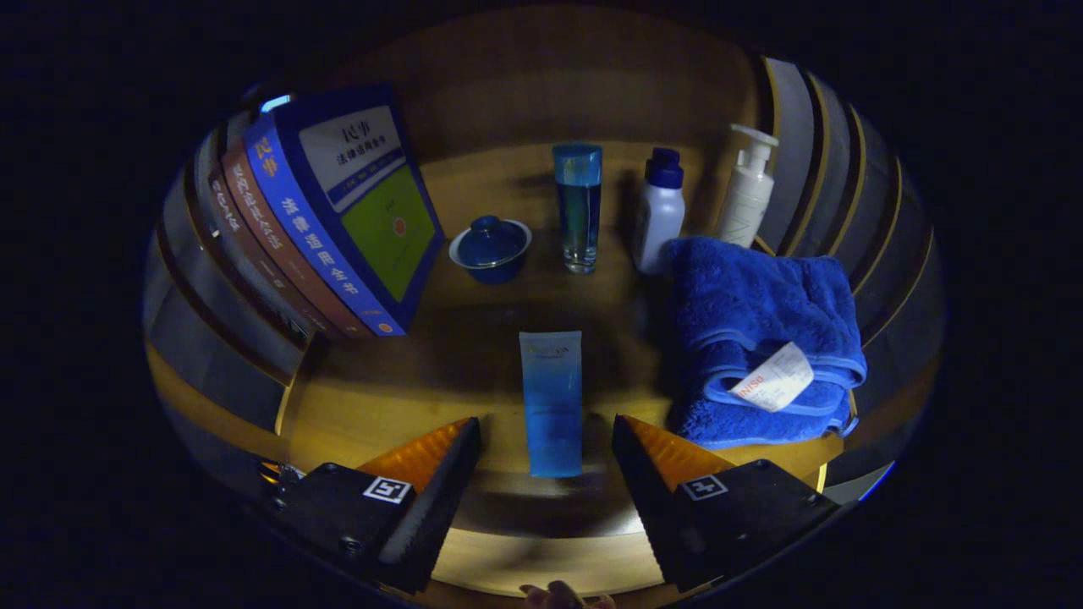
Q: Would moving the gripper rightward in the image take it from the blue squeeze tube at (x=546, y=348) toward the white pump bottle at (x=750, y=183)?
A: yes
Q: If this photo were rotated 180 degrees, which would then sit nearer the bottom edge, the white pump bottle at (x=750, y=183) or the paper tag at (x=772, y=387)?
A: the white pump bottle
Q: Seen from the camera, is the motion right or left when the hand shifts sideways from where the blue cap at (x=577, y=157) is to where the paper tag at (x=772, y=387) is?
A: right
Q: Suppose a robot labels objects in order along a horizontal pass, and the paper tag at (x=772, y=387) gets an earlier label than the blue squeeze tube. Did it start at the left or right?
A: right
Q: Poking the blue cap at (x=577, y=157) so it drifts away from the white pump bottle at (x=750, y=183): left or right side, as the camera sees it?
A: right
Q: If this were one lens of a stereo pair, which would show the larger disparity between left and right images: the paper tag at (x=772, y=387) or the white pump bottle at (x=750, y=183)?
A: the paper tag
